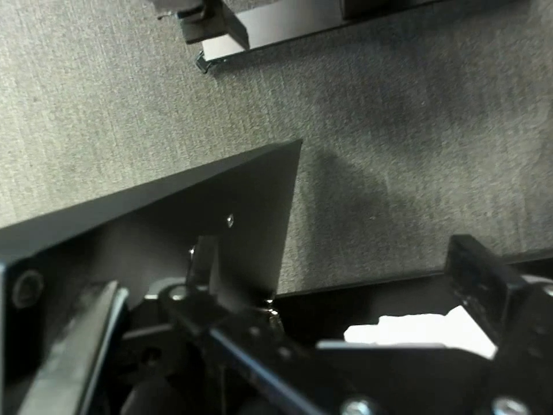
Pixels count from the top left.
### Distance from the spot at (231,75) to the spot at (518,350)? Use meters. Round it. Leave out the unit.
0.87

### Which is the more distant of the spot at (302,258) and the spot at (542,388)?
spot at (302,258)

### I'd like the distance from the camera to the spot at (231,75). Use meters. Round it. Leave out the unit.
0.89

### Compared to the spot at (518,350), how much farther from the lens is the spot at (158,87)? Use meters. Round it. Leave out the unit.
0.83

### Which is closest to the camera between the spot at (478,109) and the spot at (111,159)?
spot at (478,109)

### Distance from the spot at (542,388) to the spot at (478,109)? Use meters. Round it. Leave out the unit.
0.82

